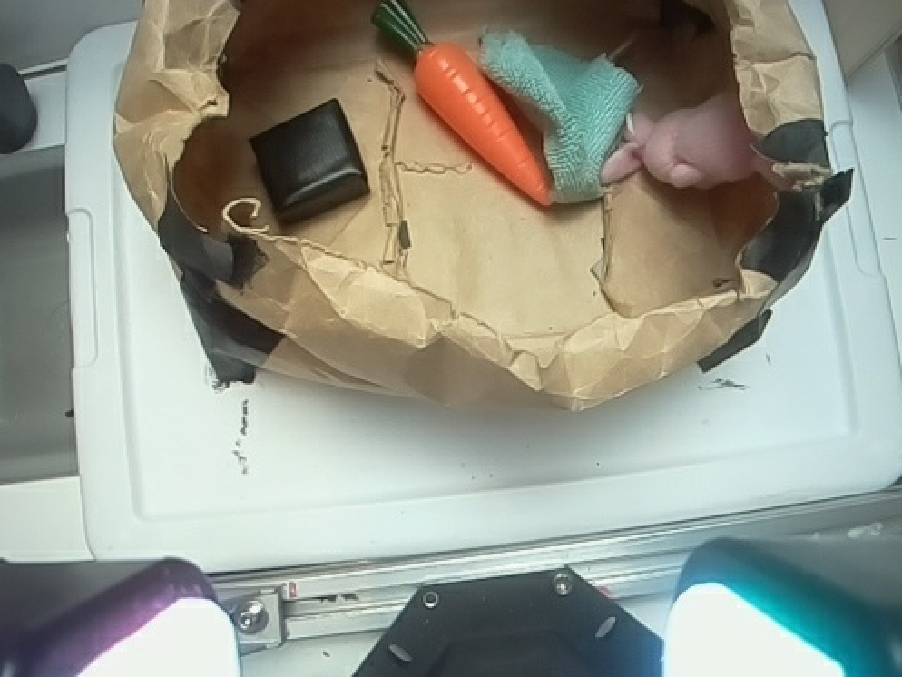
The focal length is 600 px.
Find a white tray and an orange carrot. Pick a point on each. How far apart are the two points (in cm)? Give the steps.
White tray: at (478, 460), depth ≈ 29.2 cm
Orange carrot: at (485, 98), depth ≈ 28.7 cm
Gap across the image ≈ 17.5 cm
Depth gap = 29.2 − 28.7 = 0.5 cm
Distance = √(gap across the image² + depth gap²) = √(17.5² + 0.5²) = 17.5 cm
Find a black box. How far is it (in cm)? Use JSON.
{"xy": [311, 156], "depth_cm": 28.2}
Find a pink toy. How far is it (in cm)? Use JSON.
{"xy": [701, 142], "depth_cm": 25.7}
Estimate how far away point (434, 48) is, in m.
0.288
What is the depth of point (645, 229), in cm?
30.0
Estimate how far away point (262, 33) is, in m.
0.299
